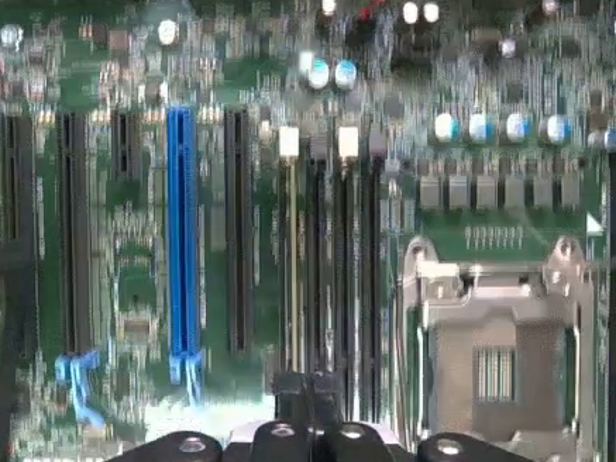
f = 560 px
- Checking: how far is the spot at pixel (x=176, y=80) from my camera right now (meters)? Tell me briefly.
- About 0.203 metres.
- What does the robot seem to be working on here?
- Motherboard assembly, probably at the memory slots
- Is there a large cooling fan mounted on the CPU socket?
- No, there's no fan on it.
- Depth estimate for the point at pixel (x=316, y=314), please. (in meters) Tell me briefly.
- Maybe 0.209 metres.
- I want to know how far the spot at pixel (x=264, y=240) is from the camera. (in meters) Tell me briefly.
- Somewhere near 0.207 metres.
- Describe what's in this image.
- A close view of a green computer motherboard with a blue slot and several dark slots, a metal CPU socket on the right, and black gripper parts at the bottom edge.
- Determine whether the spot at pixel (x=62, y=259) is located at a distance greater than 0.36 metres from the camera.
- No
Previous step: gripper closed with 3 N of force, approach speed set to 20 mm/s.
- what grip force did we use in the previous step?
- The gripper closed with 3 N of force.
